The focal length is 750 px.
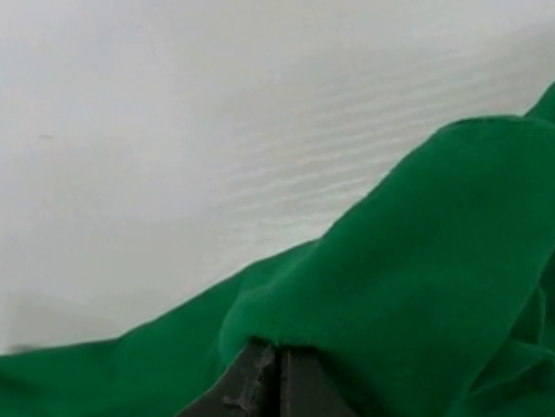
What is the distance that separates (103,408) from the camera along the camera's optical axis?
0.360 metres

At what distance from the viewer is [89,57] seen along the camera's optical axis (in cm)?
39.0

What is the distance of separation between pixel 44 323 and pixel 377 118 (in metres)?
0.214

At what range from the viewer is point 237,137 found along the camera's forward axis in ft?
1.119

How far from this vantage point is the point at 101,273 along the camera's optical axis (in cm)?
38.0

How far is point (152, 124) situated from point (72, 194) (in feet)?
0.203

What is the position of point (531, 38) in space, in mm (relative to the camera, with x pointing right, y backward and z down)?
(95, -275, -63)

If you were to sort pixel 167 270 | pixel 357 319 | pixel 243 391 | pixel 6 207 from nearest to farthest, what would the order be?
1. pixel 243 391
2. pixel 357 319
3. pixel 167 270
4. pixel 6 207

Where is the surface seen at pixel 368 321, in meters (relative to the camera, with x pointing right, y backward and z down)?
(0.017, -0.139, 0.021)

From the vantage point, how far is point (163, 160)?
0.362 m

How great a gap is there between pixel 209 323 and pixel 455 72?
0.508ft

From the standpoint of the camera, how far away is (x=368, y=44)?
1.016 ft

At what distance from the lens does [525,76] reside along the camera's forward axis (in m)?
0.275

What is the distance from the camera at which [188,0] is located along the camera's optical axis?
35.9cm

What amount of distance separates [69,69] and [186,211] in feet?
0.355

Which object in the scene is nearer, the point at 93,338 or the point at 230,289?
the point at 230,289

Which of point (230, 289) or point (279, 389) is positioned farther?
point (230, 289)

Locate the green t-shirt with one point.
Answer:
(485, 254)
